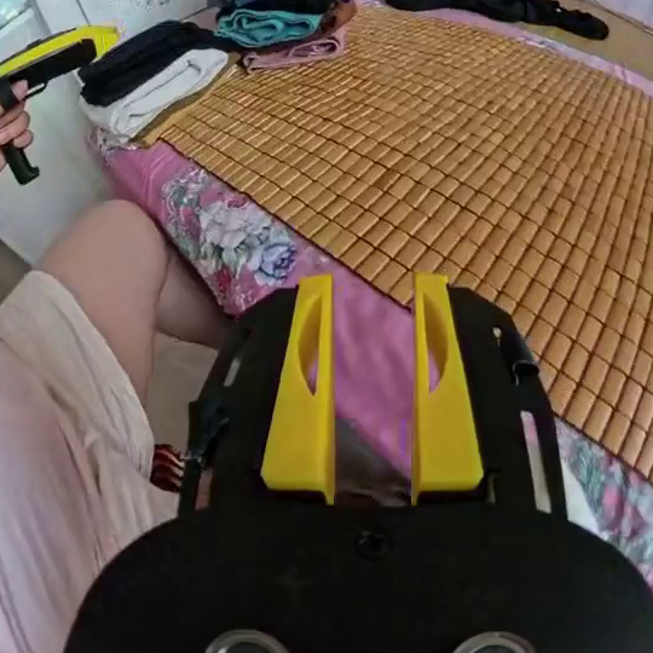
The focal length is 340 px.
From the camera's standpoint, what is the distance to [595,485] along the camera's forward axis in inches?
10.42

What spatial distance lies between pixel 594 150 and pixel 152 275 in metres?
0.816

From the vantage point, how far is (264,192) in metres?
0.499

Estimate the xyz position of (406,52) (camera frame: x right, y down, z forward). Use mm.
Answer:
(185, -672, 646)

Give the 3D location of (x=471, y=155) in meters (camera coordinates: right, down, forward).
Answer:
(0.231, -0.273, 0.467)

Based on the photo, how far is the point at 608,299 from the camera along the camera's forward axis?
331 millimetres

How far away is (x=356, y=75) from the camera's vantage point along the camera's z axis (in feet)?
2.027

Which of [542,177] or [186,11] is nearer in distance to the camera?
[542,177]

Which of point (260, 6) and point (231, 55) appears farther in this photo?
point (231, 55)

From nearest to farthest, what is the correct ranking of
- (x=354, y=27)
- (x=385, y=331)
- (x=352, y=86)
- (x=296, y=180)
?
1. (x=385, y=331)
2. (x=296, y=180)
3. (x=352, y=86)
4. (x=354, y=27)

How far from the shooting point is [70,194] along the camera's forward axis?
3.582ft

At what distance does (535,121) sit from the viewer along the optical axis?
1.592 feet

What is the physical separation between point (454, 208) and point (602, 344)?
0.264 m

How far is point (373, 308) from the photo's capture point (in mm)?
395

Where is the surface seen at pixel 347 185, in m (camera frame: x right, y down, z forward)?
(0.029, -0.208, 0.476)

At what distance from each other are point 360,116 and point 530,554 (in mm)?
653

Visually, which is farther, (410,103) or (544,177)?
(410,103)

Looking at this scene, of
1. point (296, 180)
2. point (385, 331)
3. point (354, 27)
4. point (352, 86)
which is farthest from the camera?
point (354, 27)

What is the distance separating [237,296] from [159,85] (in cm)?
53.1

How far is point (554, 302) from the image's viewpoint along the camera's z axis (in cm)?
34.7

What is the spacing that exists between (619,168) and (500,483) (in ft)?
2.189

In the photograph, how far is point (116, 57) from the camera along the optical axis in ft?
2.014

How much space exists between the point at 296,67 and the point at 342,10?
196 mm
